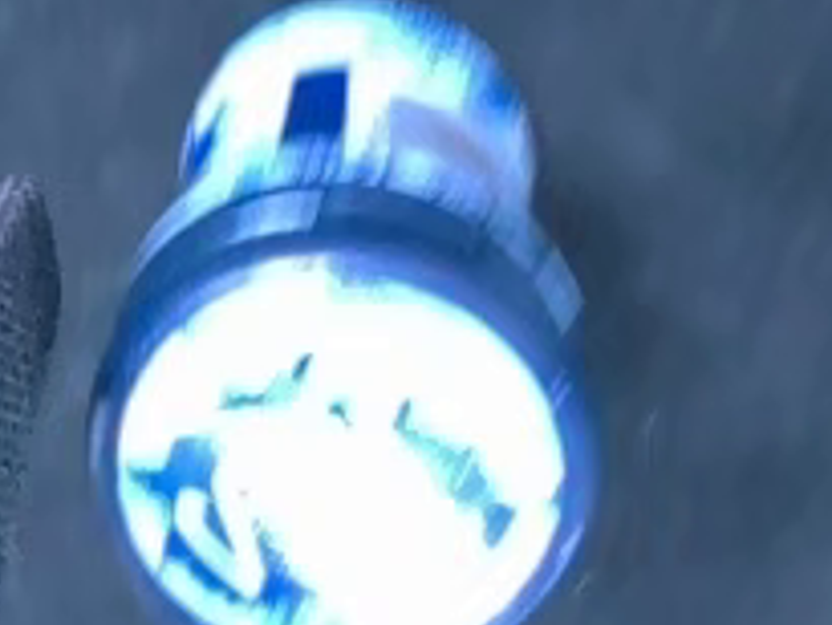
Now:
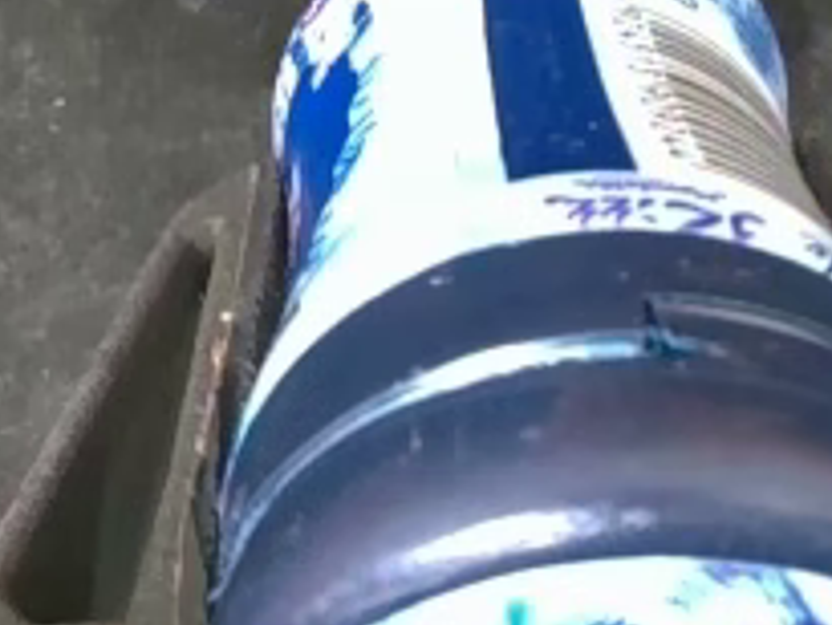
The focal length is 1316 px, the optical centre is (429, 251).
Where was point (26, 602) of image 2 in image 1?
on the gripper
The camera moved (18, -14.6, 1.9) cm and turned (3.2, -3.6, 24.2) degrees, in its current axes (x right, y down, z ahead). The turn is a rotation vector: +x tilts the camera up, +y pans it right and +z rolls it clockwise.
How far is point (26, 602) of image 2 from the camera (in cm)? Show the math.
Same point in image 1: it moves with the camera, so can't triangulate
Estimated depth ≈ 7.7 cm
